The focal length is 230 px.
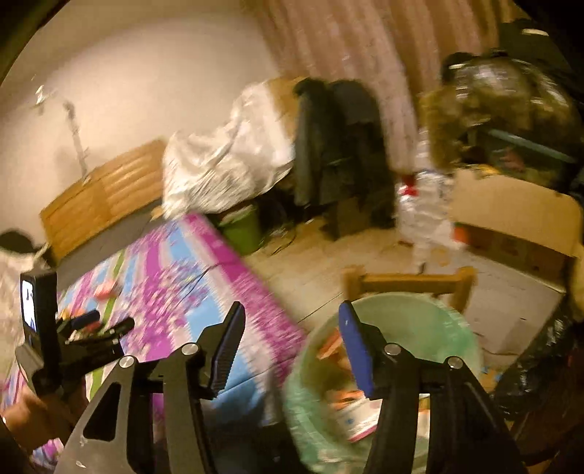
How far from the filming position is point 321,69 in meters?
1.295

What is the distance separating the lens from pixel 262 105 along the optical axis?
1.456 meters

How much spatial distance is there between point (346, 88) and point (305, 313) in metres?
1.187

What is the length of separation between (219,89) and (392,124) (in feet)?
5.475

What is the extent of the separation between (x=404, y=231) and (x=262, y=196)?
3.188 feet

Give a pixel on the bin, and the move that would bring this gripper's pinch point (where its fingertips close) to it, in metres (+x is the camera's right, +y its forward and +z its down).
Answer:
(438, 324), offset (0.221, 0.144, 0.080)

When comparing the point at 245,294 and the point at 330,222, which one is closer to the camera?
the point at 245,294

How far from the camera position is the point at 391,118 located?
93.2 cm

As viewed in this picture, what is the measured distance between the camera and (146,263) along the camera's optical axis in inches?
27.36

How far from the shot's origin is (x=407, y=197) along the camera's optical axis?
1.136 meters

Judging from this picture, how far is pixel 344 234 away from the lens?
1.544 metres

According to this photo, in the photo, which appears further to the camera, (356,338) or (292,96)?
(292,96)

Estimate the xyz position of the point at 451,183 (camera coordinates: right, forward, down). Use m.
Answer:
(0.614, 0.680, -0.248)

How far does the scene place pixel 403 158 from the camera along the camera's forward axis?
1.005m

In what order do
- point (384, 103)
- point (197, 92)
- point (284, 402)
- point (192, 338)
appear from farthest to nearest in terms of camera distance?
point (197, 92)
point (384, 103)
point (192, 338)
point (284, 402)

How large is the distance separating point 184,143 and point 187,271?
1.324 m

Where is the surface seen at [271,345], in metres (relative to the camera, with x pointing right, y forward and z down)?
(-0.032, 0.329, 0.153)

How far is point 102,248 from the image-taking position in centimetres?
108.3
